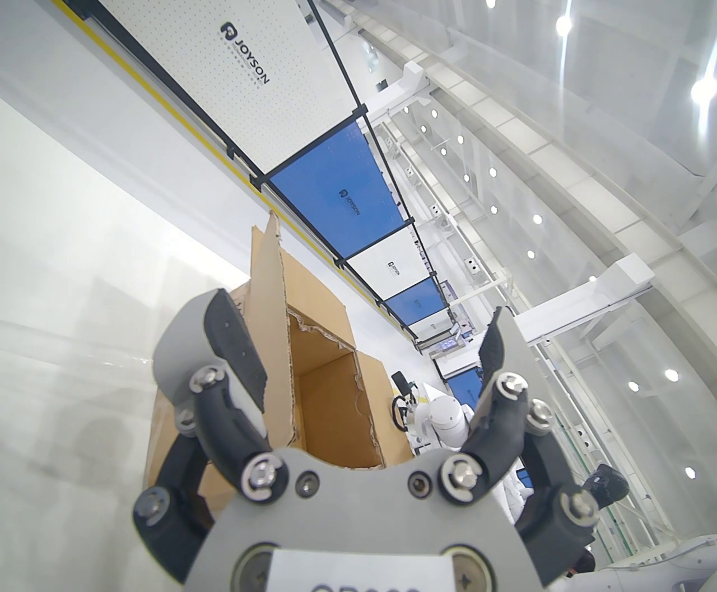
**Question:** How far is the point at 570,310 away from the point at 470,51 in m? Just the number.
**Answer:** 8.58

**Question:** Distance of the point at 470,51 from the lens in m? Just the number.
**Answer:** 8.11

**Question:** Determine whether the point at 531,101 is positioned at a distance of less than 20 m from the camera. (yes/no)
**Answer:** Yes.

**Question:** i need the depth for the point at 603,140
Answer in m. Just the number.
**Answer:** 6.14

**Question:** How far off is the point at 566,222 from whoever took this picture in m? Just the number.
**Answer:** 7.49

